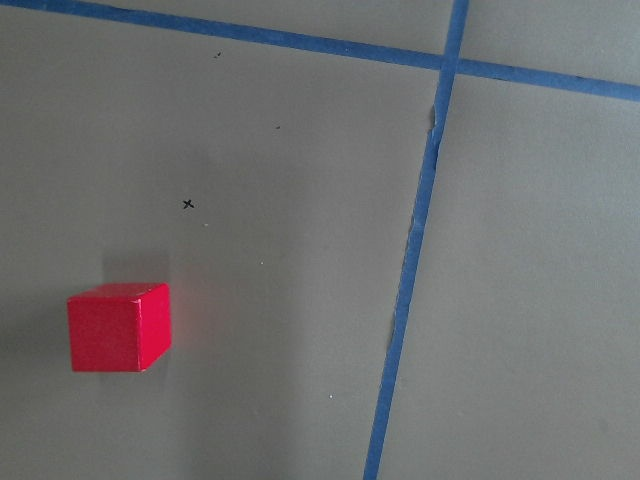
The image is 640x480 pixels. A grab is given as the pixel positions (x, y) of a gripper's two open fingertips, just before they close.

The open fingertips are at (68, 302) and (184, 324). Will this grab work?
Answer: Yes

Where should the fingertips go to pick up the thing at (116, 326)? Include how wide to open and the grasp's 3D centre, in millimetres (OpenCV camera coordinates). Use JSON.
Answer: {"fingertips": [[123, 375], [129, 264]], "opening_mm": 81, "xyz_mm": [-137, 58, 326]}

